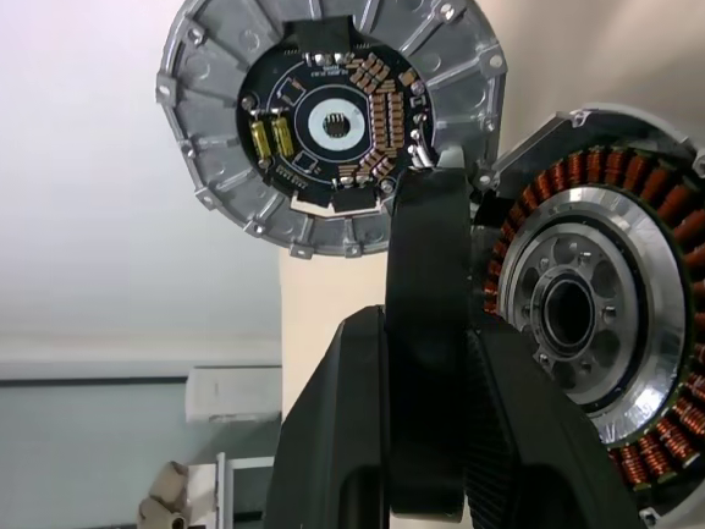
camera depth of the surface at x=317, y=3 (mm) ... 113
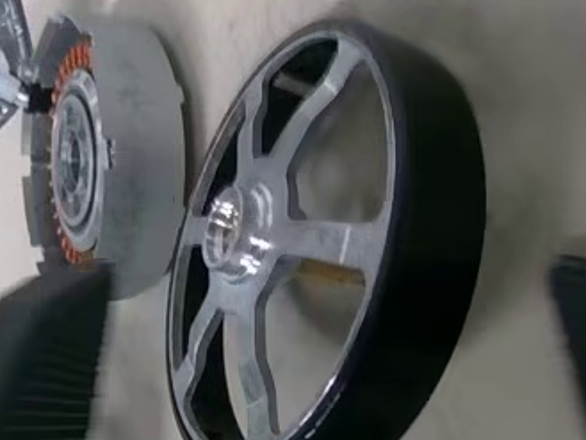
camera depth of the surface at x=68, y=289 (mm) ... 89
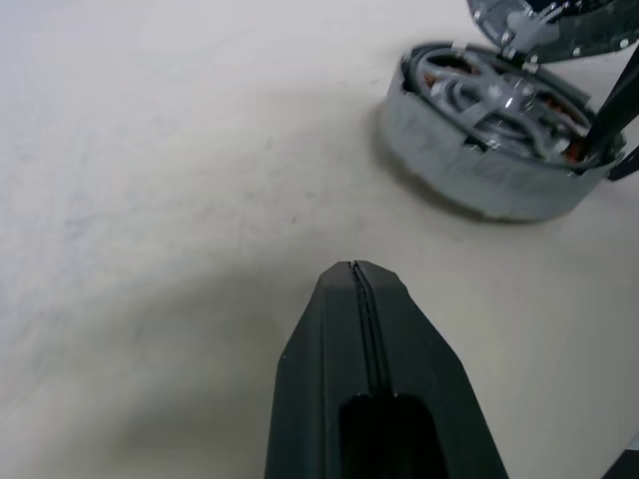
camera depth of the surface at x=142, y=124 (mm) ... 196
